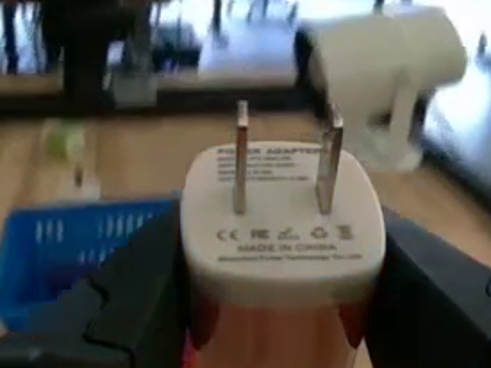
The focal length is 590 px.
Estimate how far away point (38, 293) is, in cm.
39.3
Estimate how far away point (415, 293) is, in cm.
7.8
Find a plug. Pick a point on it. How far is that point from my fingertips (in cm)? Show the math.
Where the fingertips would meet: pixel (281, 233), depth ≈ 10.9 cm
Plug: pixel (282, 217), depth ≈ 8.9 cm
Ahead = object depth − fingertip depth = 8.9 − 10.9 = -2.0 cm
Right of the fingertips ≈ -0.2 cm
Down from the fingertips ≈ -0.6 cm
Total distance = √(ahead² + right² + down²) = √((-2.0)² + (-0.2)² + (-0.6)²) = 2.1 cm
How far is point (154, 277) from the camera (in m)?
0.075
